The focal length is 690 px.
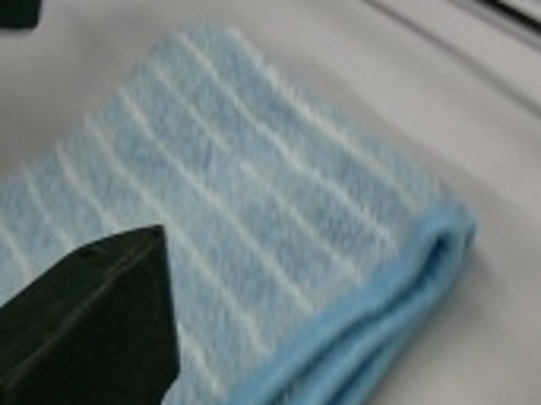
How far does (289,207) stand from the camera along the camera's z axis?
0.687ft

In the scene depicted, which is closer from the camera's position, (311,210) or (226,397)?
(226,397)

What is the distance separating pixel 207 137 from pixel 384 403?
111 mm

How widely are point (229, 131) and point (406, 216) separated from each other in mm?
76

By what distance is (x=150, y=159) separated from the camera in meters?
0.248

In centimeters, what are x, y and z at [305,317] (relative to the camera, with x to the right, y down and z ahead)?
(1.0, 3.0, 18.2)

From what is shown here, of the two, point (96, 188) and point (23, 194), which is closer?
point (96, 188)

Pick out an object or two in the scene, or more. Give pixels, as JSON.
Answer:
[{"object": "cloth", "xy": [181, 257]}]

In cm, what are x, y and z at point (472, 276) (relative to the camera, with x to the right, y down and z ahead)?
(5.5, 2.0, 18.1)

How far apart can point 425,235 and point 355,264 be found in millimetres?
22

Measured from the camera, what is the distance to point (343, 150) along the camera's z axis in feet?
0.694

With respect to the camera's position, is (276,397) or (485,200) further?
(485,200)

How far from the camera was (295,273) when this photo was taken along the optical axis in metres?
0.193

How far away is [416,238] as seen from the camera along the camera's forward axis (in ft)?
0.571

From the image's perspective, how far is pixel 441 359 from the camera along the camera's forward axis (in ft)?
0.562

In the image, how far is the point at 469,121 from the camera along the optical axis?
0.215m

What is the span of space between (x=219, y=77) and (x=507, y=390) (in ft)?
0.481

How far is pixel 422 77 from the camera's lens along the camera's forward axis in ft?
0.775
